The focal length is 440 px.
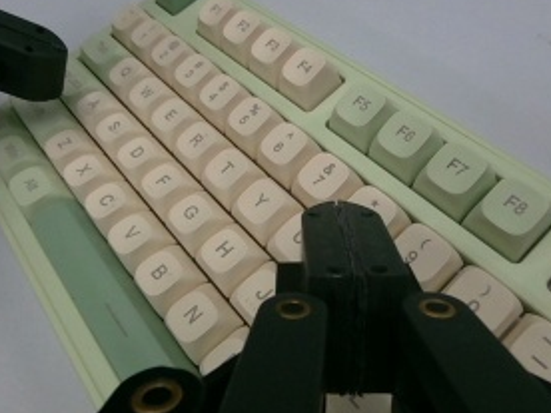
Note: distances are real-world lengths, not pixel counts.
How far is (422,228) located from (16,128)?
172 mm

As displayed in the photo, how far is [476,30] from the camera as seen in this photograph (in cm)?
20.2

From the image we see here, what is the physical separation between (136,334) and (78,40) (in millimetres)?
208

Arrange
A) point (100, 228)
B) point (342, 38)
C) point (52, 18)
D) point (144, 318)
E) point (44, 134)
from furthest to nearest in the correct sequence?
point (52, 18)
point (342, 38)
point (44, 134)
point (100, 228)
point (144, 318)

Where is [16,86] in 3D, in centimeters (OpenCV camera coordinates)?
(-9.4, -4.3, 16.2)

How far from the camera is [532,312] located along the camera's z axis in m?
0.108

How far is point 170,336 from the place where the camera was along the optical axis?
0.130 m

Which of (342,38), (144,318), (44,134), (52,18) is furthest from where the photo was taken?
(52,18)

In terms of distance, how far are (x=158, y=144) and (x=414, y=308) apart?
0.414ft

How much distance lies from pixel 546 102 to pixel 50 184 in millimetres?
199

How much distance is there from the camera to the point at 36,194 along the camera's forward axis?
166 millimetres

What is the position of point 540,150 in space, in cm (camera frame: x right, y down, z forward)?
(10.2, -2.2, 16.2)

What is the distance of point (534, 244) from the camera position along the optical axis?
0.116 m

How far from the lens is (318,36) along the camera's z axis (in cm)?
22.3

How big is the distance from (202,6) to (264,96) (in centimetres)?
5.9

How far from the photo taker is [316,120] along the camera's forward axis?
0.510ft

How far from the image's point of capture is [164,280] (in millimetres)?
134

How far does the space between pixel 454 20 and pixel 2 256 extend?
0.767 ft

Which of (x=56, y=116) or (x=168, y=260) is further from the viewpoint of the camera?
(x=56, y=116)

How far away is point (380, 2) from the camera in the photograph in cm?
22.7

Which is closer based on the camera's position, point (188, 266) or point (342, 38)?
point (188, 266)

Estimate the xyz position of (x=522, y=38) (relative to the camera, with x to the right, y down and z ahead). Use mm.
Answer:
(114, -77, 193)
